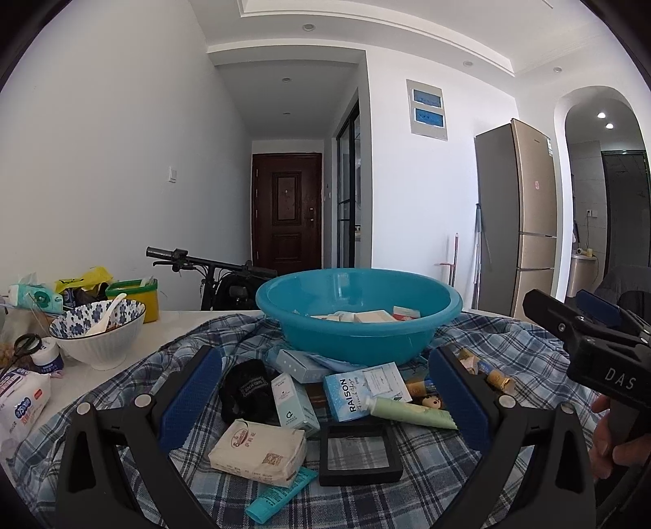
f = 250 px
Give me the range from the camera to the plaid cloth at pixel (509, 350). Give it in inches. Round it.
14 in

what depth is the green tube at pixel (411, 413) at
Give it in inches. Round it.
9 in

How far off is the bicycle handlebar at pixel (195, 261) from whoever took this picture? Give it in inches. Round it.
32 in

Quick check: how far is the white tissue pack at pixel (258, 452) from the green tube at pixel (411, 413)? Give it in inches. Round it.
6 in

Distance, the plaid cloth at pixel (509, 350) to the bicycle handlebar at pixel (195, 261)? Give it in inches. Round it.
37 in

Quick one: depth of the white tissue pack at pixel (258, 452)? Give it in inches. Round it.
7 in

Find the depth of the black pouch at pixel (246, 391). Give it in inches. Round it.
10 in

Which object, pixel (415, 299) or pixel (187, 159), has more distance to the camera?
pixel (187, 159)

